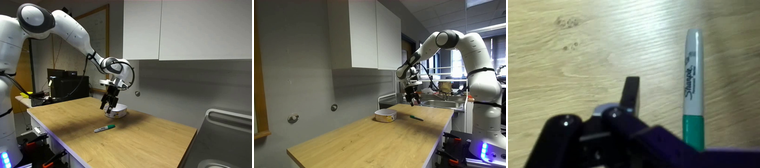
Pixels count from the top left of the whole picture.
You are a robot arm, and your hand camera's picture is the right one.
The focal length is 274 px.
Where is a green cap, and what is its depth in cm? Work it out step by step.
Location: (693, 130)
Opposite edges: (682, 133), (704, 132)
Size in pixels = sqrt((704 - 682)^2 + (133 - 132)^2) = 22 px
Physical size ≈ 2.1 cm
Distance from the camera = focal length * physical size / size in pixels = 274 * 2.1 / 22 = 26.2 cm
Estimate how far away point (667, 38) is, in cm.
28.8
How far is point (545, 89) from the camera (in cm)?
28.4
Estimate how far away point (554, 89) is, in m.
0.283
